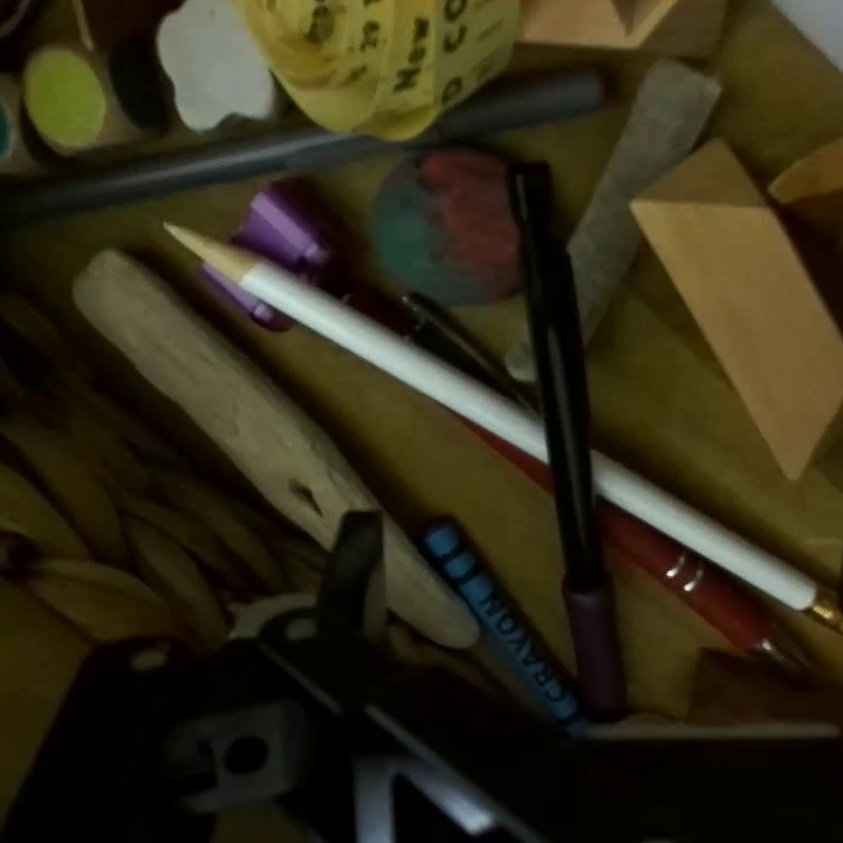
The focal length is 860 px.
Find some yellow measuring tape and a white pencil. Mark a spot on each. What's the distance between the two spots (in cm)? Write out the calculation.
Yellow measuring tape: pixel (381, 62), depth ≈ 13.7 cm
White pencil: pixel (292, 296), depth ≈ 18.3 cm
Gap across the image ≈ 3.8 cm
Depth gap = 18.3 - 13.7 = 4.6 cm
Distance = sqrt(gap across the image^2 + depth gap^2) = sqrt(3.8^2 + 4.6^2) = 6.0 cm
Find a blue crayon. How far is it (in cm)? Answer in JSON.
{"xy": [458, 566], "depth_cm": 20.5}
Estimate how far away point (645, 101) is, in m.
0.162
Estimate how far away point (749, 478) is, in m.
0.192
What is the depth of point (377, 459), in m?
0.206
